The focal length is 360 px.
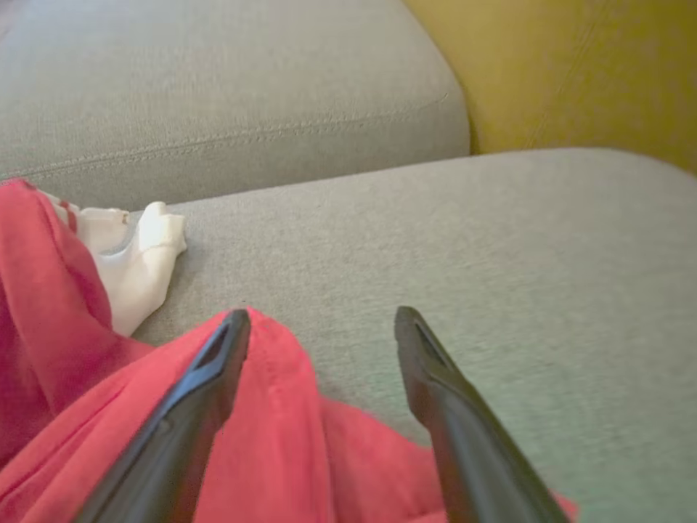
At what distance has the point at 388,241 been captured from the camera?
202 millimetres

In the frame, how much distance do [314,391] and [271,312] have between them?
0.05 m

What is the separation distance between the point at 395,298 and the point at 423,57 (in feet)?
1.08

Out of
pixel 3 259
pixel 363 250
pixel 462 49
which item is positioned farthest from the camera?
pixel 462 49

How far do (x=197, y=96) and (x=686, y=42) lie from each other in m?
0.41

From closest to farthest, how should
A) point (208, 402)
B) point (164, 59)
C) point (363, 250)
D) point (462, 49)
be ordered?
point (208, 402), point (363, 250), point (164, 59), point (462, 49)

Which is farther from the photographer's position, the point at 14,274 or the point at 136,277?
the point at 136,277

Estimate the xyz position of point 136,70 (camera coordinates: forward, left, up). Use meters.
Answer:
(0.339, 0.205, 0.185)

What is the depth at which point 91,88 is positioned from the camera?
325 millimetres

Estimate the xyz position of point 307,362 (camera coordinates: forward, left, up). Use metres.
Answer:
(0.130, 0.015, -0.038)

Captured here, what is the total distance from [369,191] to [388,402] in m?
0.14

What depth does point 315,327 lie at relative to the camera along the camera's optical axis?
16.1 centimetres

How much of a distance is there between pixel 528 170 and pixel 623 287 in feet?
0.35

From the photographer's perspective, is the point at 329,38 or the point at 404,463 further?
the point at 329,38

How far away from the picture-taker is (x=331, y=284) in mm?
179

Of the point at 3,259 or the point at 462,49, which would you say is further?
the point at 462,49

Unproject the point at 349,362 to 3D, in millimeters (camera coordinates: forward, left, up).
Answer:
(151, 0, -43)

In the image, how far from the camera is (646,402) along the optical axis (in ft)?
0.49

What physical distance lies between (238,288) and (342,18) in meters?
0.38

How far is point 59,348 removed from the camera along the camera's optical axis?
0.11m

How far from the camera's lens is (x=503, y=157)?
0.27m

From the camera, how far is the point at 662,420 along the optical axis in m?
0.14

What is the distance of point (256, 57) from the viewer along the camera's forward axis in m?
0.36
